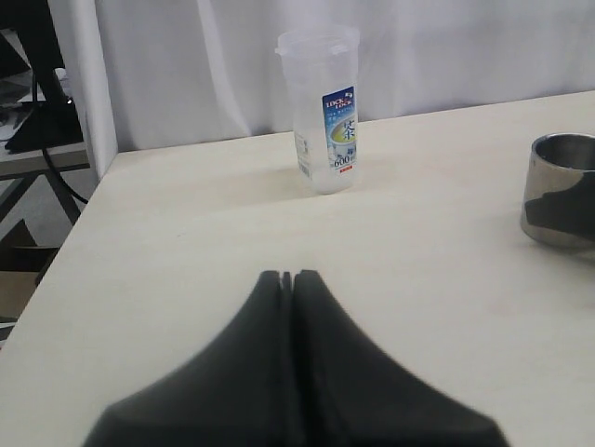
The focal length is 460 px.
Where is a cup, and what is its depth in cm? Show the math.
Position in the image: (562, 158)
Edges: (557, 134), (557, 247)
Apparent span = 247 - 134 = 113 px
True span ≈ 10.1 cm
Distance from the camera = focal length × true span / apparent span = 460 × 10.1 / 113 = 41.1 cm
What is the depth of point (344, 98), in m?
0.47
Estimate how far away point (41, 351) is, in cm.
37.3
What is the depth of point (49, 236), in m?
1.48
